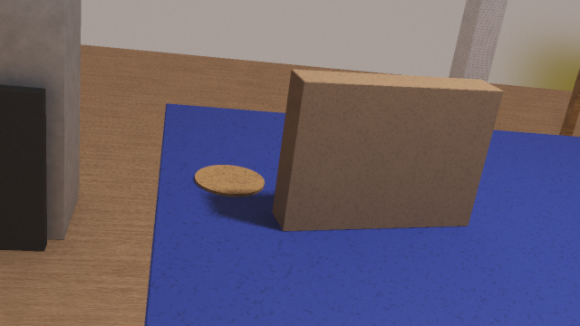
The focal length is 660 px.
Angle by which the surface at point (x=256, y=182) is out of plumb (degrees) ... 90
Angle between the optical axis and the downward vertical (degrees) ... 68
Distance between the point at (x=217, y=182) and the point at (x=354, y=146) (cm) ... 19.3
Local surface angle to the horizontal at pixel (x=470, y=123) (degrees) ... 90
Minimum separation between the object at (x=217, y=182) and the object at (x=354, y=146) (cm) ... 4.7
